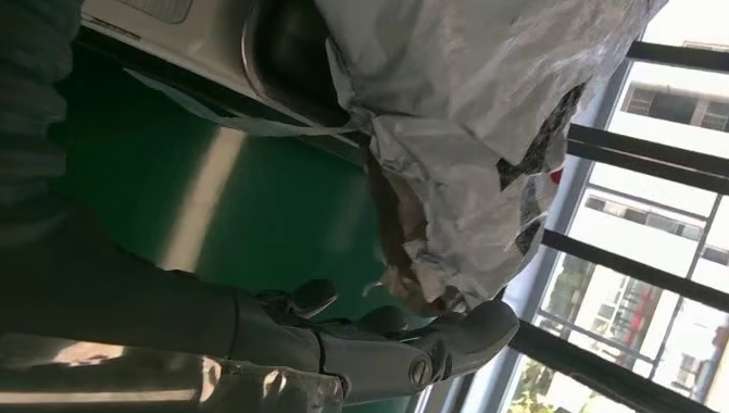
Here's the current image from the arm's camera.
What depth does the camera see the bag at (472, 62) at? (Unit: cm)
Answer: 14.0 cm
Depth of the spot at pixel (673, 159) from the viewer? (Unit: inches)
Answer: 99.4 in
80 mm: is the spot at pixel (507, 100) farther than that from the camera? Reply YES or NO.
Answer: YES
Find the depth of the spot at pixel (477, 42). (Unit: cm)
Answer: 13.8 cm
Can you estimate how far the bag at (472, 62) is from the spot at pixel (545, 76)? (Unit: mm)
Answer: 33 mm
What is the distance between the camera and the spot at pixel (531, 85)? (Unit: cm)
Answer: 15.4 cm
